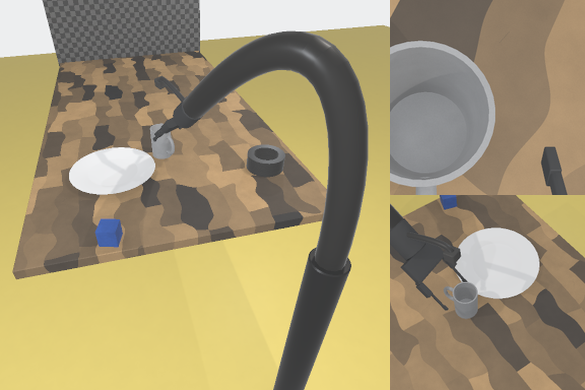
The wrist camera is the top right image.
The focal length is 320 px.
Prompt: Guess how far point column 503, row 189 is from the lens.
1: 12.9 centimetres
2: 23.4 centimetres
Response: 2

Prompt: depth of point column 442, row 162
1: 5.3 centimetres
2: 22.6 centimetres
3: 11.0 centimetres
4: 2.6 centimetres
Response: 2

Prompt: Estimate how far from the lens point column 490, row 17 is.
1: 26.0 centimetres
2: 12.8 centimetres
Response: 1

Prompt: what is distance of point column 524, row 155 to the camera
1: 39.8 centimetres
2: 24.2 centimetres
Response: 2

